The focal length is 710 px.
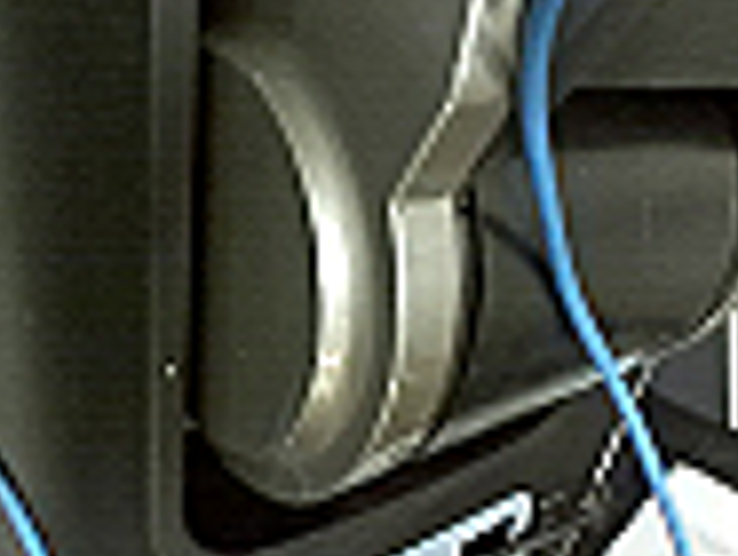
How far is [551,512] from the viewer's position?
0.381 metres

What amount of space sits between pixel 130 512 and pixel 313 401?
3.21 inches

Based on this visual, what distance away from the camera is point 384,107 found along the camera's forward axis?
0.129m

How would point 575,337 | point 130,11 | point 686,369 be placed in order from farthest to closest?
point 686,369, point 575,337, point 130,11

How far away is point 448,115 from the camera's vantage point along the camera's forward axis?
0.121 metres

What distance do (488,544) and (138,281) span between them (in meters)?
0.250

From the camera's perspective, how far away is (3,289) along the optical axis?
170 mm

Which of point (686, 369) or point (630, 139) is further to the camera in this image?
point (686, 369)

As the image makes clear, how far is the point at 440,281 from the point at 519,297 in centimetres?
2.5

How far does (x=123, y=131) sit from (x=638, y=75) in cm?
10.7

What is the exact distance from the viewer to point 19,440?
0.180m

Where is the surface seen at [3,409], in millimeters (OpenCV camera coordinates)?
(-94, 34, 176)

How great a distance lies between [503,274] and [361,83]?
0.158ft

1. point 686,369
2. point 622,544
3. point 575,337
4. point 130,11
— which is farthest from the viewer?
point 686,369

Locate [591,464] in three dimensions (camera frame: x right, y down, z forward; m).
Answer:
(0.124, 0.105, 0.400)

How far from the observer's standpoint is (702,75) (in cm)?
15.9

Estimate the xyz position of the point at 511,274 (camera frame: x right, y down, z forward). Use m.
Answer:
(0.030, -0.001, 0.150)

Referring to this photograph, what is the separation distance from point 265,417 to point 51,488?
0.072 meters

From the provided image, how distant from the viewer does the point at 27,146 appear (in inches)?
6.40

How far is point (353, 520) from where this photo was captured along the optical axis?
0.239 m

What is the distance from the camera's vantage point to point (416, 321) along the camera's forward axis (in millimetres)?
136

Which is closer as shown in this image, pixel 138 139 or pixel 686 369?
pixel 138 139
